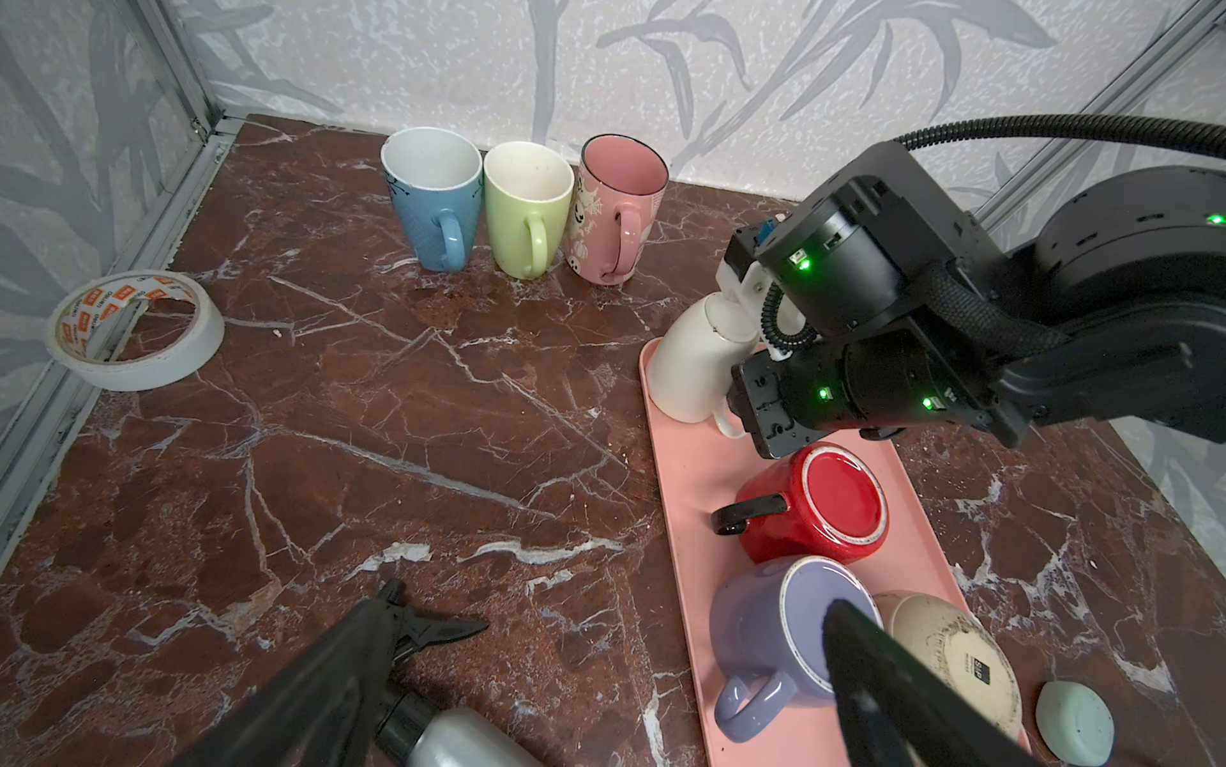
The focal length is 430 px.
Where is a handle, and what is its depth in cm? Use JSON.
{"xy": [742, 723], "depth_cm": 25.8}
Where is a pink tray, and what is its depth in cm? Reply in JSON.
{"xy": [704, 464], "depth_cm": 40.3}
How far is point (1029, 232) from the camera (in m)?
0.742
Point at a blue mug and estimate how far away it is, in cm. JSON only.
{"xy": [431, 161], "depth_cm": 40.8}
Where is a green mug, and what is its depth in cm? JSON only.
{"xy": [530, 177], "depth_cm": 43.7}
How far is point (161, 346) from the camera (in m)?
0.340
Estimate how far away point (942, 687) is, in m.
0.068
